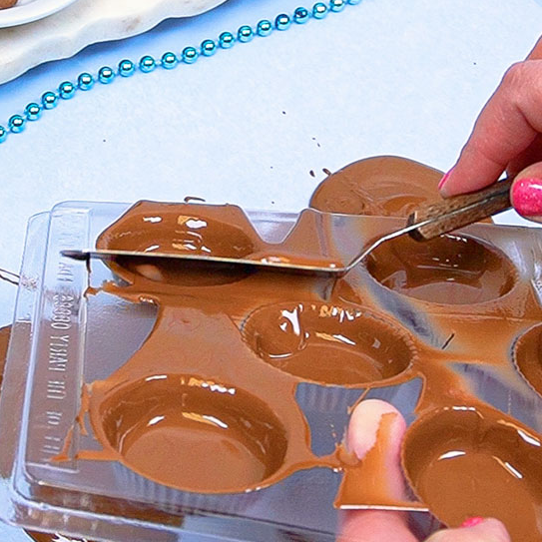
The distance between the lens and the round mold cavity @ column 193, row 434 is 16.9 inches.
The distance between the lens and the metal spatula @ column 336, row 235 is 18.8 inches.
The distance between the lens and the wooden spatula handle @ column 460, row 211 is 18.2 inches.
